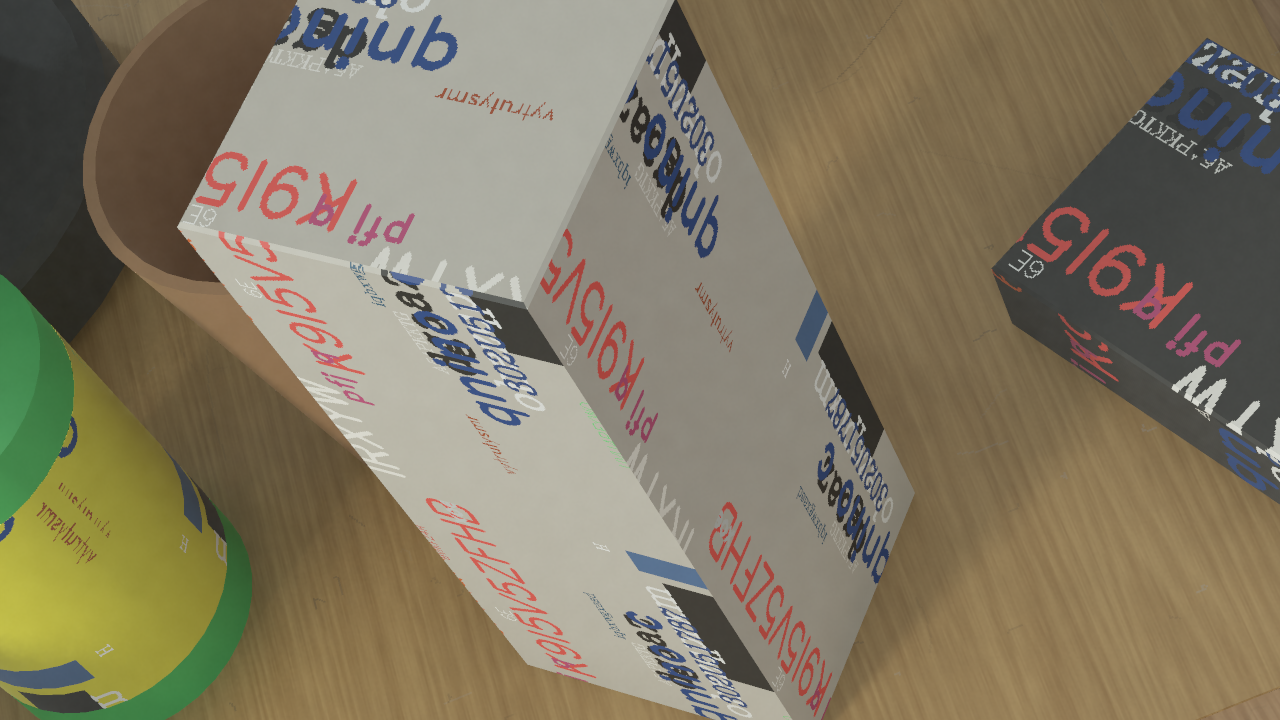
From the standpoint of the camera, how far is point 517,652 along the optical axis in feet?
2.27

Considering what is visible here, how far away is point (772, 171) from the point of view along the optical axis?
29.02 inches

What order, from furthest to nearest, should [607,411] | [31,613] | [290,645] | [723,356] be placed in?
[290,645] → [31,613] → [723,356] → [607,411]

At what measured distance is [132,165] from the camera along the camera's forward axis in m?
0.67

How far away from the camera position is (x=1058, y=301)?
664 millimetres

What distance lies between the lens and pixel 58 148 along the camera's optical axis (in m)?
0.76

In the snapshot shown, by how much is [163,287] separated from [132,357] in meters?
0.14

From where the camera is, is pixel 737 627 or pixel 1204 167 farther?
pixel 1204 167

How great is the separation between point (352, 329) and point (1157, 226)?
0.688 feet

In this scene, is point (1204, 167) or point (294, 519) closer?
point (1204, 167)

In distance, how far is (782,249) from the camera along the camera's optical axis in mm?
586

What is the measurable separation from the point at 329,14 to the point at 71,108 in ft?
0.80

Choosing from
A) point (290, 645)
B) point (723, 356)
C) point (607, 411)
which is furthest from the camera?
point (290, 645)

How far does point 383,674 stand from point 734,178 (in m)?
0.19

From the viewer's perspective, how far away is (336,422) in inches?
23.24

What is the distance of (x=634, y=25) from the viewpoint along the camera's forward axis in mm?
521

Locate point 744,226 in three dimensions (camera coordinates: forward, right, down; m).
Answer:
(0.568, 0.020, -0.025)

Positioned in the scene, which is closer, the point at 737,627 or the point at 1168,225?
the point at 737,627

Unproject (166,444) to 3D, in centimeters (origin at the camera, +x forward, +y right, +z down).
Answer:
(75.1, -11.9, 2.1)

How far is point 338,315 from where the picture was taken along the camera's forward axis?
537 millimetres

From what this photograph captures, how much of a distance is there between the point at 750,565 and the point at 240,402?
0.19 meters

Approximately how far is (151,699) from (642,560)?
0.544 ft

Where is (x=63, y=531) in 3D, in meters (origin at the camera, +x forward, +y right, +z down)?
(0.646, -0.124, 0.037)
